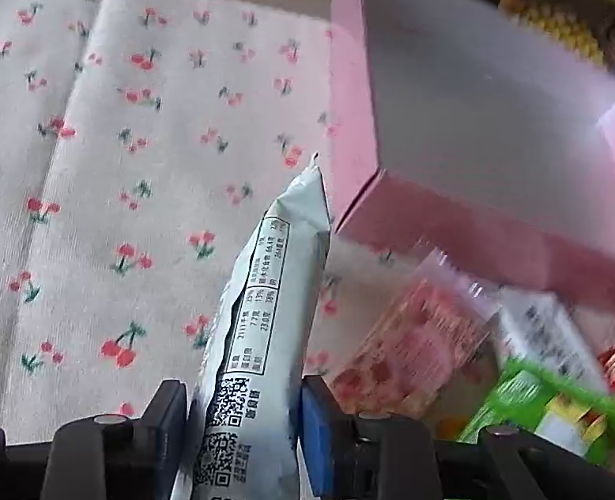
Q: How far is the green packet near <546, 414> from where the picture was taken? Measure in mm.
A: Roughly 184 mm from the viewpoint.
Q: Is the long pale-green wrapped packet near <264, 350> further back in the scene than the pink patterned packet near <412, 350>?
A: no
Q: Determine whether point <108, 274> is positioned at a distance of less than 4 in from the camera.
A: no
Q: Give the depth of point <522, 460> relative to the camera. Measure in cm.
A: Approximately 8.8 cm.
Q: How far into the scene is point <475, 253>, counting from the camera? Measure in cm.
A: 26.9 cm or so.
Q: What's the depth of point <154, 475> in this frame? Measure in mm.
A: 97 mm from the camera.
